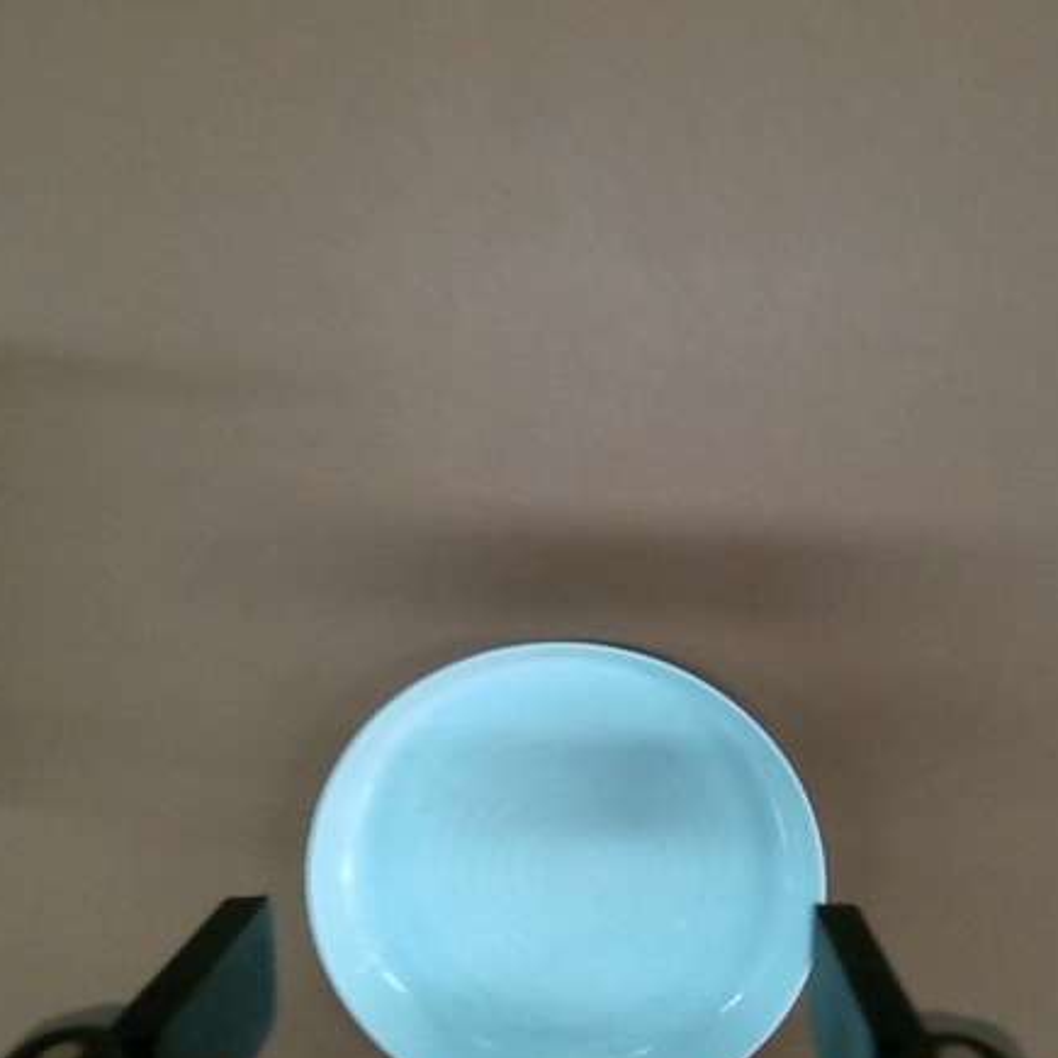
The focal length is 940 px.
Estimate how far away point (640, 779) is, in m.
0.335
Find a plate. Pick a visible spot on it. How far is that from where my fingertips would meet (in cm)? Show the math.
Where the fingertips would meet: at (552, 930), depth ≈ 16.4 cm
Plate: at (567, 857), depth ≈ 34.2 cm
Forward = object depth − fingertip depth = 34.2 − 16.4 = 17.8 cm
Right of the fingertips ≈ -0.6 cm
Down from the fingertips ≈ 3.8 cm
Distance = √(forward² + right² + down²) = √(17.8² + (-0.6)² + 3.8²) = 18.2 cm
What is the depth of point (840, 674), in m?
0.331
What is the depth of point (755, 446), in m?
0.319
